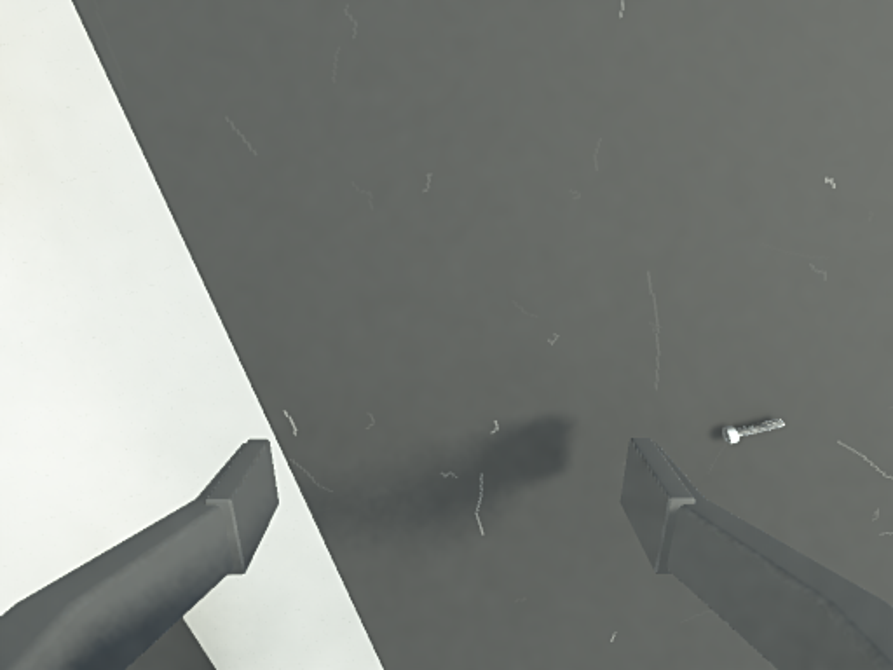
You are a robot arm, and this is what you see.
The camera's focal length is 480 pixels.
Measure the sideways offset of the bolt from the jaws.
4 inches right.
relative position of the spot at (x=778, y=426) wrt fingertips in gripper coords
4 inches right, 0 inches up, 1 inch forward.
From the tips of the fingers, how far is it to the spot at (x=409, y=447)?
Around 1 inch.
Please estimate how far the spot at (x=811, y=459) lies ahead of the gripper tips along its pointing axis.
Around 1 inch.
